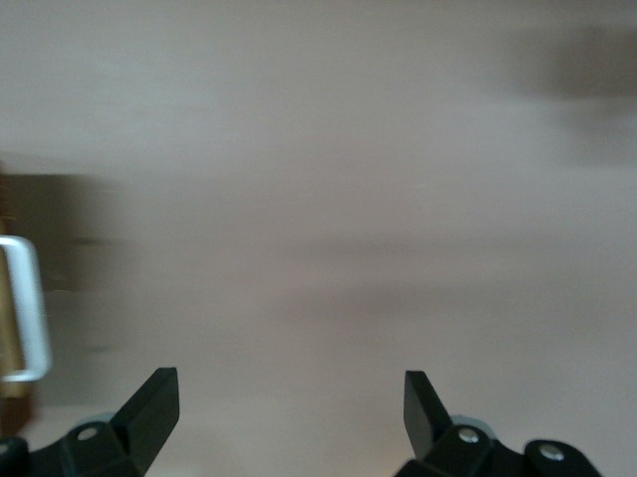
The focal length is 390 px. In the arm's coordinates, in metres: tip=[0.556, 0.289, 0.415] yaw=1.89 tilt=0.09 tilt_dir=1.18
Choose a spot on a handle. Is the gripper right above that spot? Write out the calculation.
Handle: pixel (25, 309)
Spot straight below the gripper: (290, 230)
Gap right in the picture ≈ -0.307 m
Gap up in the picture ≈ -0.063 m
Picture right, in the arm's axes = (cos(yaw), sin(yaw)) = (cos(1.89), sin(1.89)) = (-0.314, 0.949)
Picture up, in the arm's axes = (-sin(yaw), cos(yaw)) = (-0.949, -0.314)
Move = gap right × picture right + gap up × picture up = -0.307 × (-0.314, 0.949) + (-0.063) × (-0.949, -0.314) = (0.156, -0.272) m
Target = tip + move = (0.556, 0.289) + (0.156, -0.272) = (0.712, 0.017) m
Length of the move = √(0.156² + (-0.272)²) = 0.314 m
Lined up (within 0.02 m)? 0.314 ≥ 0.02, so no
